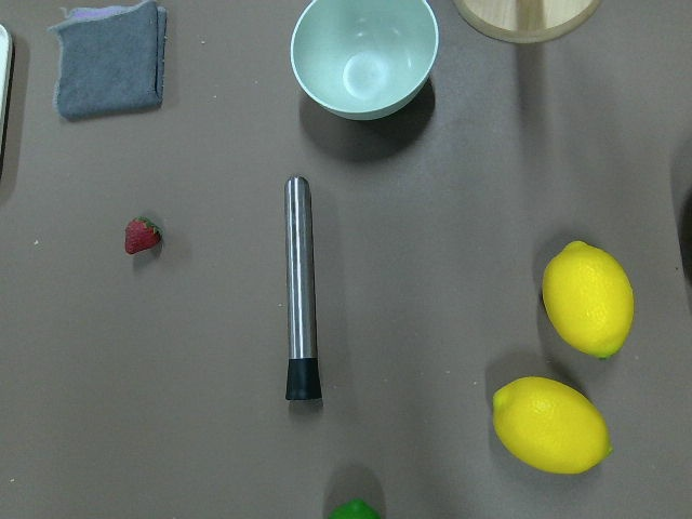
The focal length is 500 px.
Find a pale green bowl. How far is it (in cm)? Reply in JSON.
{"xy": [363, 54], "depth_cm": 50.0}
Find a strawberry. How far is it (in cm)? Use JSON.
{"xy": [143, 235], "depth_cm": 48.4}
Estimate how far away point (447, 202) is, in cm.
46.6
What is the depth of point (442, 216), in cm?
46.5
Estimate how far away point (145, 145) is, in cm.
53.3
